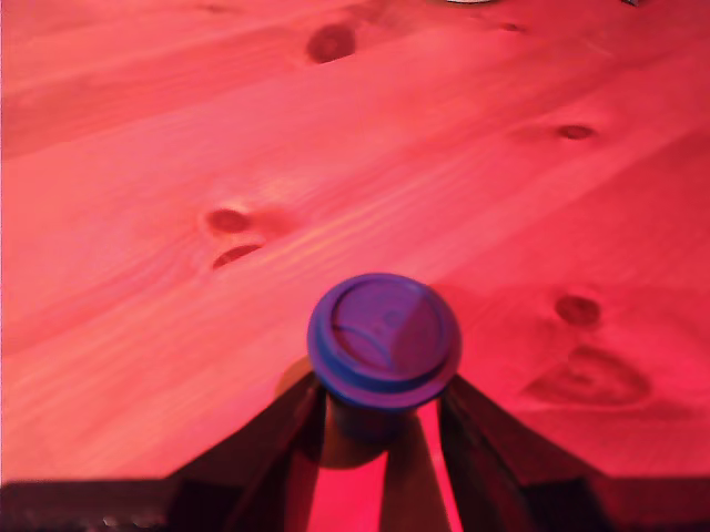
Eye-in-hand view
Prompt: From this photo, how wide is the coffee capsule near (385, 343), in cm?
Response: around 3.1 centimetres

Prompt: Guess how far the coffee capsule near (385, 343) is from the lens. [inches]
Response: around 4.0 inches

